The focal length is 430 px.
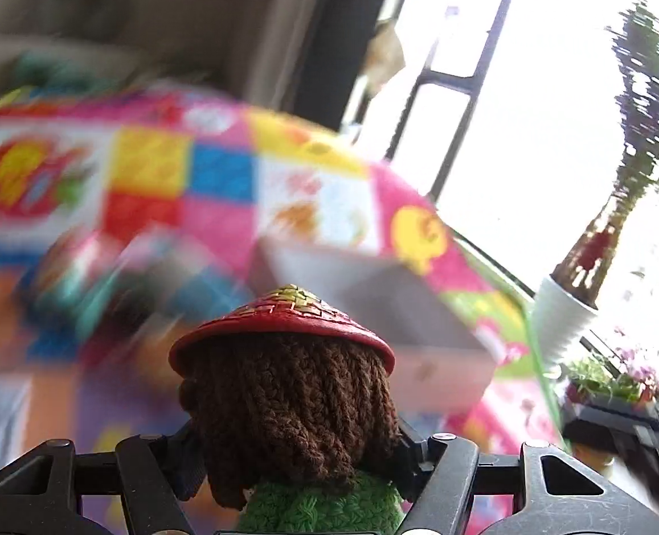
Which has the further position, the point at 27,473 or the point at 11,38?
the point at 11,38

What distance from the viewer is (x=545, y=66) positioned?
7.179ft

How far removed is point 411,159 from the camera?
3.141 metres

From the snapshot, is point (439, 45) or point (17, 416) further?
point (439, 45)

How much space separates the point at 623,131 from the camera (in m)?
1.448

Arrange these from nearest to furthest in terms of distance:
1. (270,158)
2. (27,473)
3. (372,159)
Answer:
(27,473) < (270,158) < (372,159)

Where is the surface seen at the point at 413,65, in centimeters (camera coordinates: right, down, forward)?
(68.7, -163.2, 313.2)

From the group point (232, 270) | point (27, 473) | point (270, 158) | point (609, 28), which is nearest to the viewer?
point (27, 473)

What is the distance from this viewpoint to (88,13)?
927 millimetres

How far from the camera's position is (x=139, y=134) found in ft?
1.669

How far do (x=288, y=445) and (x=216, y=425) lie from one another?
0.070 ft

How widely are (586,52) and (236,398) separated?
272.4 centimetres

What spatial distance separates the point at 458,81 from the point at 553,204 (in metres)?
1.103

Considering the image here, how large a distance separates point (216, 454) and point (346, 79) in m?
1.219

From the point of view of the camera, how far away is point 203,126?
580 mm

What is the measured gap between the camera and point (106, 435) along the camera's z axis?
23.4 cm

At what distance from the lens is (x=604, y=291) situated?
157.3cm

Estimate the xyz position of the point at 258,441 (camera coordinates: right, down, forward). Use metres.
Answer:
(-0.017, 0.043, 0.098)

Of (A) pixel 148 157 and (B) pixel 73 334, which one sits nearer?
(B) pixel 73 334

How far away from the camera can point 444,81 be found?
2.836 m

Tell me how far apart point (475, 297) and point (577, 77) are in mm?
2171

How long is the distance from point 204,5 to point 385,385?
54.79 inches

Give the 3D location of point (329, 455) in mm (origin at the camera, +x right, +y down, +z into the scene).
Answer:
(0, 46, 98)
